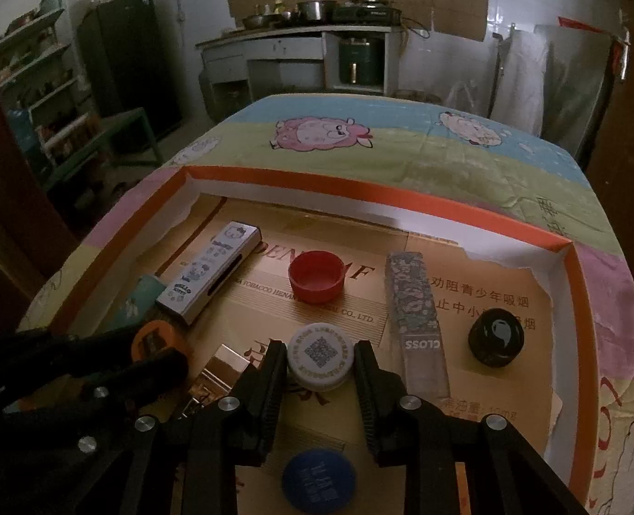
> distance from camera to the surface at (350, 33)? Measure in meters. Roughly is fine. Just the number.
1.15
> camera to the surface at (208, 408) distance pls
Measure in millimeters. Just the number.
72
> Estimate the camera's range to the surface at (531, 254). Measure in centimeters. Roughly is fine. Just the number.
14
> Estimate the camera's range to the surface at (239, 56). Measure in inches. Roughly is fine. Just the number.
53
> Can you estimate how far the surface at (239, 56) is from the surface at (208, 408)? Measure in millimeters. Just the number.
1847
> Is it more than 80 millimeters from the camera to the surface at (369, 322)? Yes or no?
yes
